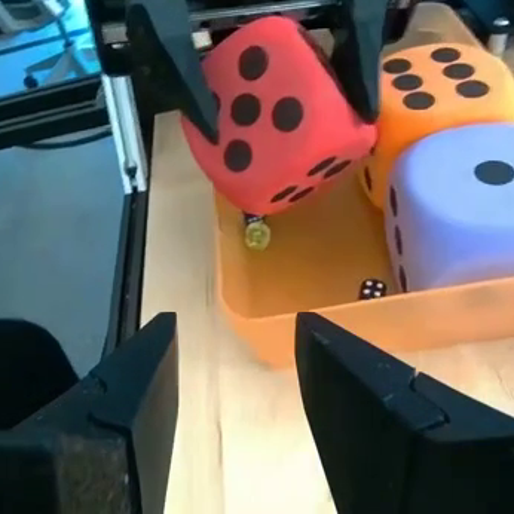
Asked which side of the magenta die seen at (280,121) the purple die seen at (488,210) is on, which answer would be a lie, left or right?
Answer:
left
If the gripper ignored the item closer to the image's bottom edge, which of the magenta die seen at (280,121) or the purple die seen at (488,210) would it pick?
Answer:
the magenta die
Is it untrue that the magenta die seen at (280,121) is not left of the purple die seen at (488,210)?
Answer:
yes
